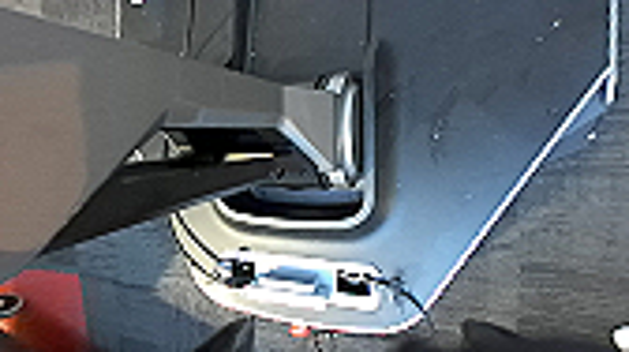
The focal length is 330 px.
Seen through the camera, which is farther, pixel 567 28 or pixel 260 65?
pixel 260 65

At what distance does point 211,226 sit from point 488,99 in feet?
1.31

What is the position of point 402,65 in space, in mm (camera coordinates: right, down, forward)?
(119, -140, 402)

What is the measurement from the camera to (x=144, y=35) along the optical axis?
0.53 meters

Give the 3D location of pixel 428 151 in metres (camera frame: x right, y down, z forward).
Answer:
(0.148, -0.033, 0.393)

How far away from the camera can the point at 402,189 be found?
402 mm

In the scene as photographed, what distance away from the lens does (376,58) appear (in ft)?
1.35

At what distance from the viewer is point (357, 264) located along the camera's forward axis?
414 millimetres

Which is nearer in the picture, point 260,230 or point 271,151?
point 271,151

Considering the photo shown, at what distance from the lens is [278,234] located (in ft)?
1.46

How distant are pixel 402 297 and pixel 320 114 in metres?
0.25

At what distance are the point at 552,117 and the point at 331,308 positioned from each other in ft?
1.10

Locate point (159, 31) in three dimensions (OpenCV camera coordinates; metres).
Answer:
(-0.236, -0.238, 0.526)

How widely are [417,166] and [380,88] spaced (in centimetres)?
10.9

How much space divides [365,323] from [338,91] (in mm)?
282

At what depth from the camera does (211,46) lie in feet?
1.64

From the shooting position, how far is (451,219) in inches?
15.16

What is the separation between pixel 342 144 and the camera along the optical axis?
331mm

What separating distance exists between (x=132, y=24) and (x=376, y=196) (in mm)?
484

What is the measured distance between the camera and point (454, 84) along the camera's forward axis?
1.252ft

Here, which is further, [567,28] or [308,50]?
[308,50]
